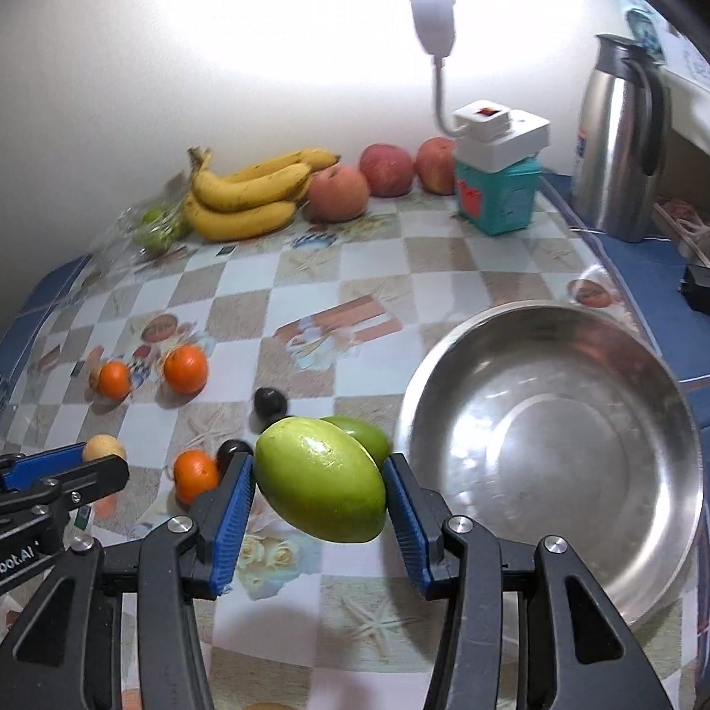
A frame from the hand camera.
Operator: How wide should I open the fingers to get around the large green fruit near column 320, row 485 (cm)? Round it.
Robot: 4
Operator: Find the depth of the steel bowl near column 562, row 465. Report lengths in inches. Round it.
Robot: 7
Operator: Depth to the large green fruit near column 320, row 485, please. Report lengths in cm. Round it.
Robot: 10
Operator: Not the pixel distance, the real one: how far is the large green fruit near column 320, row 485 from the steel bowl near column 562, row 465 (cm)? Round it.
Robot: 18
